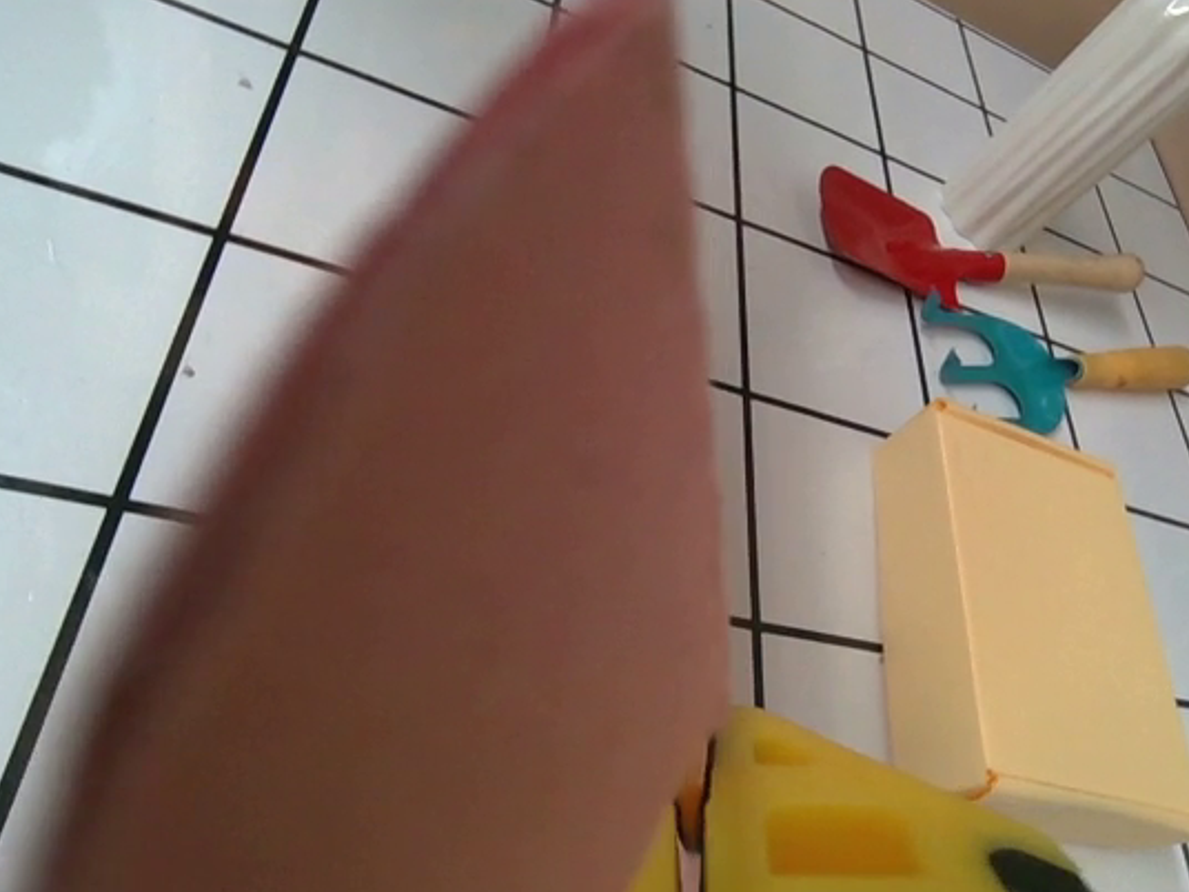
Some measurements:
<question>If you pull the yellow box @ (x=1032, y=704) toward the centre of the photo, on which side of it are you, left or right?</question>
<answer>left</answer>
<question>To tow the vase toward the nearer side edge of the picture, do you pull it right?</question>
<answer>yes</answer>
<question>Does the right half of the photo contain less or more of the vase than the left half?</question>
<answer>more</answer>
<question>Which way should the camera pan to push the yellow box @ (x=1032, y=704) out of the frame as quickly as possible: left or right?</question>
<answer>left</answer>
